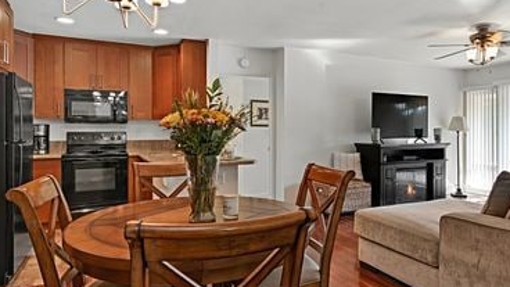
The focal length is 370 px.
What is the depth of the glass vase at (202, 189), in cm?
169.6
